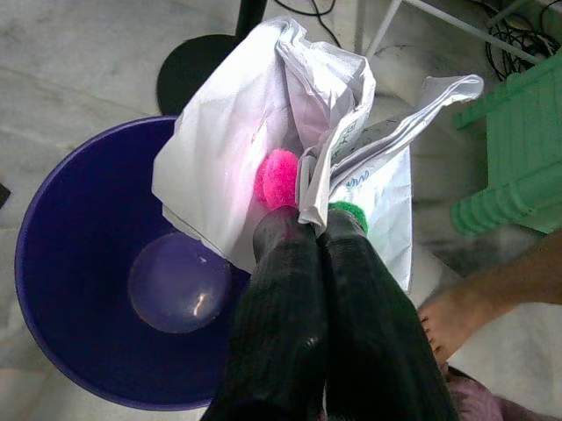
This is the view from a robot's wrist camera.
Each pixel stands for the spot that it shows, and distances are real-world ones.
What's the distance between the spot at (548, 124) and the spot at (470, 370)?
0.482m

Please determine how far apart the spot at (300, 82) and the spot at (317, 78) are.
0.006m

What distance is there between the spot at (468, 251) and the spot at (148, 281)?
0.649m

Estimate how far from the lens the spot at (548, 124) is.
0.640m

Compute the depth difference, the spot at (470, 370) minus the spot at (317, 78).
0.557m

The spot at (468, 251) is less than 0.4m from camera, true? Return a boolean.
false

Does the gap between the lens and the spot at (148, 281) exceed 0.8m? Return a boolean.
false

Is the spot at (300, 82) farther from the camera than the spot at (418, 55), or is it the other way around?
the spot at (418, 55)

